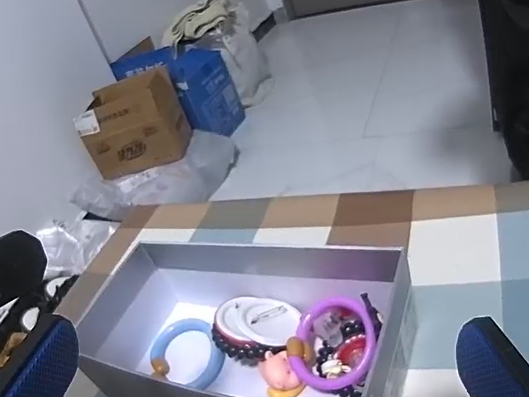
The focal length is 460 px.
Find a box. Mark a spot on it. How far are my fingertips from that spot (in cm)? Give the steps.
Where the fingertips would meet: pixel (273, 313), depth ≈ 12.9 cm
Box: pixel (131, 129), depth ≈ 118.1 cm
Ahead = object depth − fingertip depth = 118.1 − 12.9 = 105.2 cm
Right of the fingertips ≈ -37.1 cm
Down from the fingertips ≈ -19.3 cm
Total distance = √(ahead² + right² + down²) = √(105.2² + (-37.1)² + (-19.3)²) = 113.2 cm
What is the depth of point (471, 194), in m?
0.323
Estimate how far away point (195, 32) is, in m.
1.462
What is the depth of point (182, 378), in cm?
27.2
